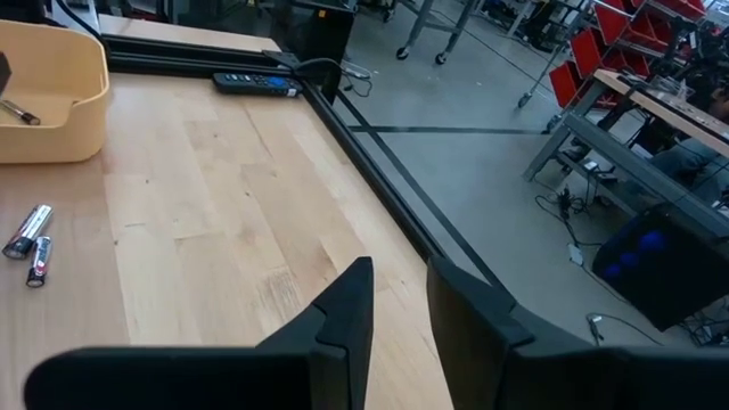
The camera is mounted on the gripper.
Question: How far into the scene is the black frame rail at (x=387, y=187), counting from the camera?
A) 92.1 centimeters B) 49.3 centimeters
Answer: B

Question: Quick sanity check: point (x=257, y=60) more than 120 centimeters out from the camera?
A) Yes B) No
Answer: B

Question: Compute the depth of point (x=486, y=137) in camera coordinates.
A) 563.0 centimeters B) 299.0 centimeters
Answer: B

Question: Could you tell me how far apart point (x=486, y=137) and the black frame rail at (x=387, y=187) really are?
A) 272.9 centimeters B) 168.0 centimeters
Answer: A

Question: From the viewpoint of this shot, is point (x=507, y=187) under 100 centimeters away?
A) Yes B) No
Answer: B

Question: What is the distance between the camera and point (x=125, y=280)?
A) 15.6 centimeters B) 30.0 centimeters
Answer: B

